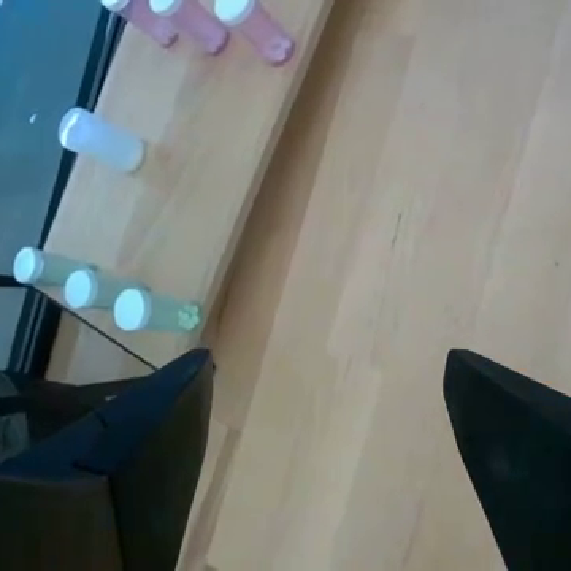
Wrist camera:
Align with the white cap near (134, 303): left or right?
Left.
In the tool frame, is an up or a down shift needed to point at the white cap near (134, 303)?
Down.
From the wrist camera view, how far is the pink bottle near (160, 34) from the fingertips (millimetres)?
402 millimetres.
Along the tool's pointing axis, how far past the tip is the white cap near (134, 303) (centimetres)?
20.5 centimetres.
